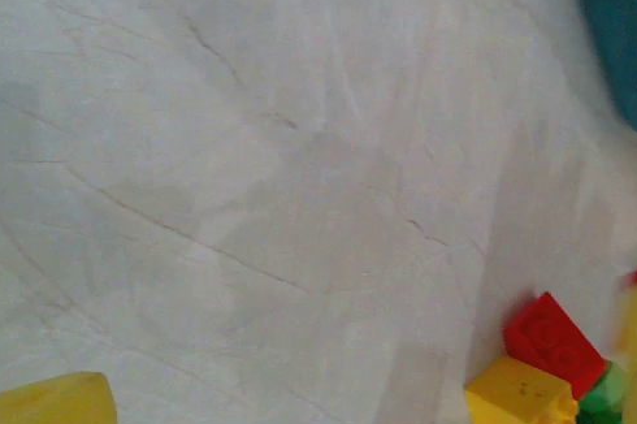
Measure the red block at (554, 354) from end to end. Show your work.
True size: about 4.9 cm
Edges: (520, 313), (586, 392)
Size in pixels = sqrt((586 - 520)^2 + (392 - 313)^2) = 103 px
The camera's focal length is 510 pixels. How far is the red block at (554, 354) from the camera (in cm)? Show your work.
Distance = focal length * true size / size in pixels = 510 * 4.9 / 103 = 24.3 cm
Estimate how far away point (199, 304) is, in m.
0.16
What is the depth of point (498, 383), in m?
0.24
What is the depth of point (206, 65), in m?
0.15
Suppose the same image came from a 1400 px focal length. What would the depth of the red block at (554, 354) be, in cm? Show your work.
Distance = focal length * true size / size in pixels = 1400 * 4.9 / 103 = 66.6 cm
